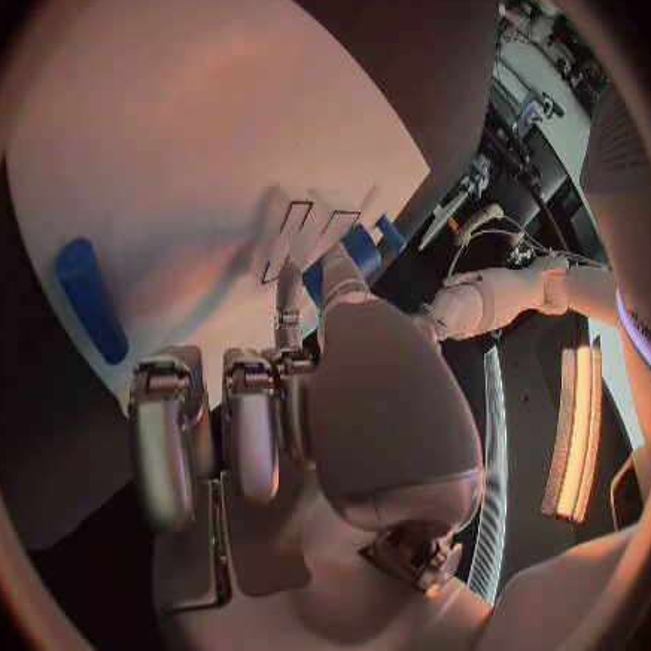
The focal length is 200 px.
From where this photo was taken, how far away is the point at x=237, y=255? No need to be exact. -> Approximately 11 cm.
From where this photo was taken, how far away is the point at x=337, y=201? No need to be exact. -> Approximately 13 cm.
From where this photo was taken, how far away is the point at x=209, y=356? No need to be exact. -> Approximately 17 cm.
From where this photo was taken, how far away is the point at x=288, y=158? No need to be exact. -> Approximately 9 cm.
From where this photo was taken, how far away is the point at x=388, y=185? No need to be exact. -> Approximately 19 cm.
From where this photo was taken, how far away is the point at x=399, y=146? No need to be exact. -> Approximately 15 cm.
